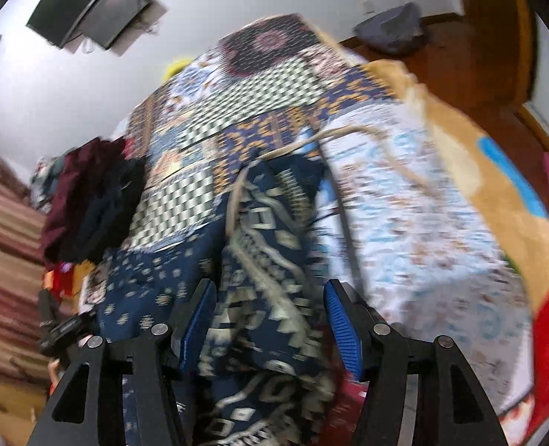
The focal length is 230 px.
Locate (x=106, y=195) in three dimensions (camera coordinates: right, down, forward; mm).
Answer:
(-301, -51, 332)

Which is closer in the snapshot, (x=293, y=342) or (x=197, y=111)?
(x=293, y=342)

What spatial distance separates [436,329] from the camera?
0.275 ft

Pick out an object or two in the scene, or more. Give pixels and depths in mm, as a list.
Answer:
- patchwork bedspread [423,213]: 120 mm

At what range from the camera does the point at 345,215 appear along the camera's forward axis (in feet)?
0.473

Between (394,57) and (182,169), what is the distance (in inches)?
51.20

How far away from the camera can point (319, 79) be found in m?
0.356

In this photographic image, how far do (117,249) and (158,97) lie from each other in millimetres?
522

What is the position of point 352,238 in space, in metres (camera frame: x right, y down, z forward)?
(0.046, 0.009, 0.130)

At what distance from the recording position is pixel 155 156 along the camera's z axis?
0.419 m

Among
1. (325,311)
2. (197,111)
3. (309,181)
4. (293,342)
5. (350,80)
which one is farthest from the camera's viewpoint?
(197,111)

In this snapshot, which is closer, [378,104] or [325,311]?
[325,311]

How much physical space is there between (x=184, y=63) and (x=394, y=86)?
1.340 m

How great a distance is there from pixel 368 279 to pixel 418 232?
0.041 meters

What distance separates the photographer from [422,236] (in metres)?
0.112

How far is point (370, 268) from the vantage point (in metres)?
0.113

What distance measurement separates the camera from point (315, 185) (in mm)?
175

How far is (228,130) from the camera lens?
1.151 feet
